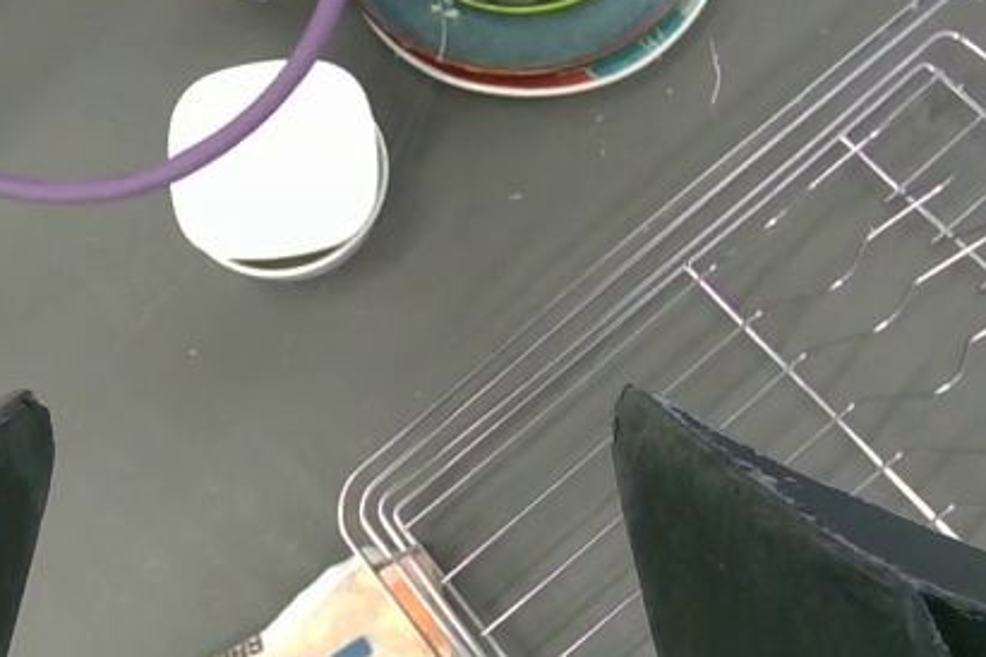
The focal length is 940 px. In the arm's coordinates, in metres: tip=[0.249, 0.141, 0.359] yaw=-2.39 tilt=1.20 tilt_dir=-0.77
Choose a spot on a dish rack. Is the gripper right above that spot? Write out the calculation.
Dish rack: pixel (879, 293)
Where the gripper would land: (412, 538)
Offset right in the picture: about 0.242 m
Offset up in the picture: about 0.120 m
Picture right, in the arm's axes = (cos(yaw), sin(yaw)) = (cos(-2.39), sin(-2.39)) = (-0.731, -0.683)
Picture up, in the arm's axes = (-sin(yaw), cos(yaw)) = (0.683, -0.731)
Move = offset right * picture right + offset up * picture up = 0.242 * (-0.731, -0.683) + 0.120 * (0.683, -0.731) = (-0.095, -0.253) m
New position = tip + move = (0.249, 0.141) + (-0.095, -0.253) = (0.154, -0.112) m
Distance to move = sqrt((-0.095)^2 + (-0.253)^2) = 0.270 m
Lined up (within 0.02 m)? 0.270 >= 0.02, so no
